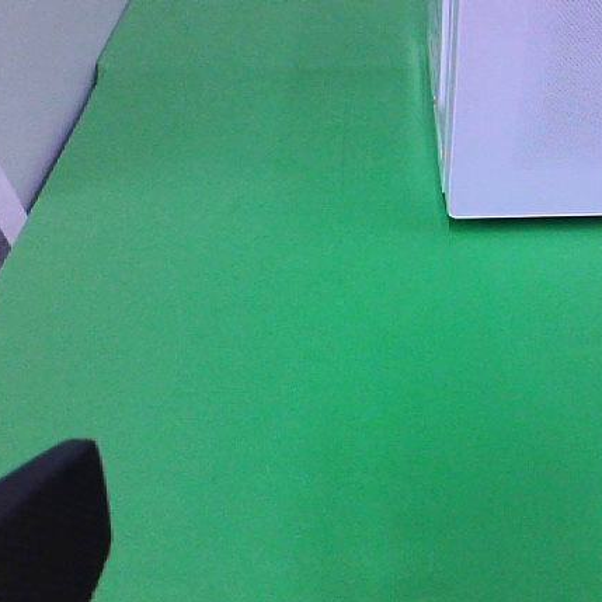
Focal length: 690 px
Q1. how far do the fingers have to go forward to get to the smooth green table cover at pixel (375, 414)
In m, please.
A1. 0.283

